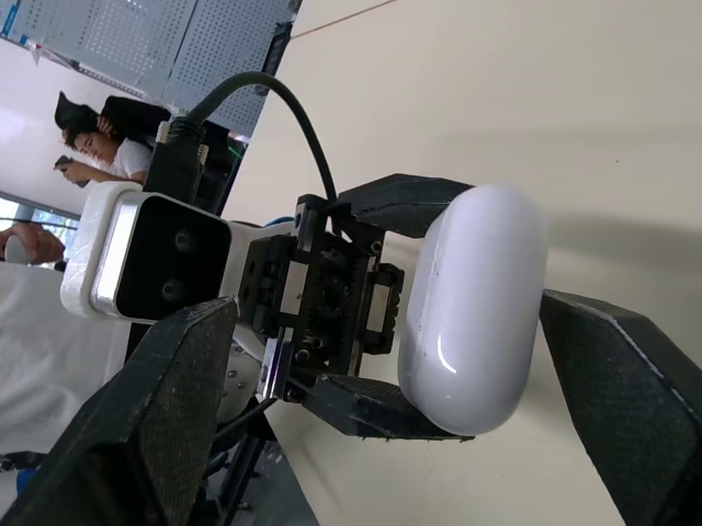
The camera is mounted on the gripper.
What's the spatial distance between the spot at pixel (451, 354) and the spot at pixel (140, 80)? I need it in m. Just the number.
1.393
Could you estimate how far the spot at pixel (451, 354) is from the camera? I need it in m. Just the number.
0.082
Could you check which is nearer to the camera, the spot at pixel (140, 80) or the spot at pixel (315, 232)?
spot at pixel (315, 232)
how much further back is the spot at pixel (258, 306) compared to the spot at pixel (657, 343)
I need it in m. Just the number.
0.096
